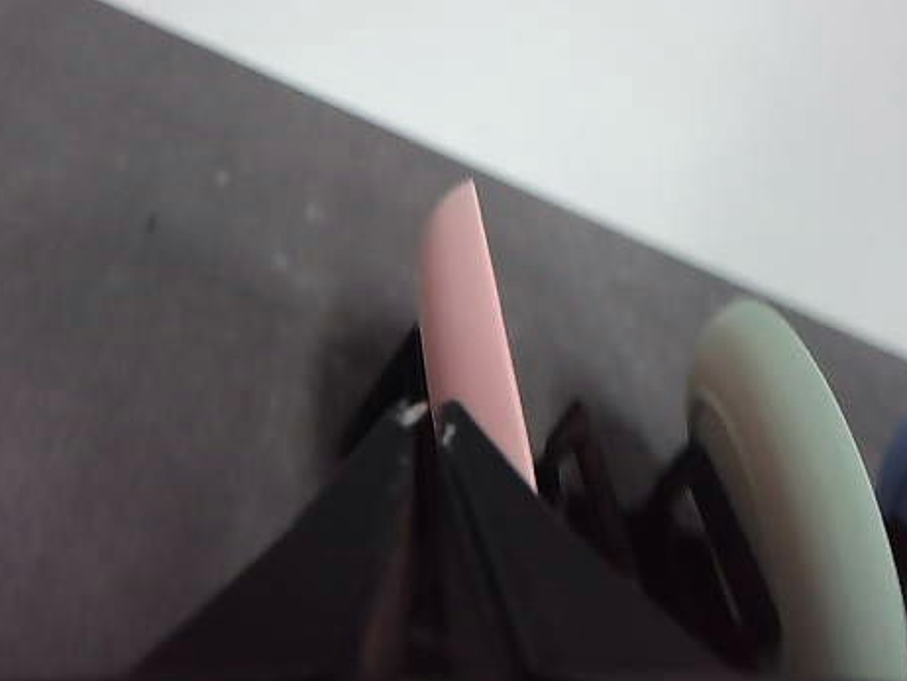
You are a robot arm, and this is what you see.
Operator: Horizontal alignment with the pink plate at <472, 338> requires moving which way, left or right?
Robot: right
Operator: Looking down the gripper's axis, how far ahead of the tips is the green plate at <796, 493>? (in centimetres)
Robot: 16.1
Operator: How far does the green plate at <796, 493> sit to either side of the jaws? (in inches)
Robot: 5.1 right
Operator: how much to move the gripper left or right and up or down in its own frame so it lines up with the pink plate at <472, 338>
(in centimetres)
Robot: 1.3 right; 6.1 down
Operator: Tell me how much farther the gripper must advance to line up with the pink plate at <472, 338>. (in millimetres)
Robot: 141
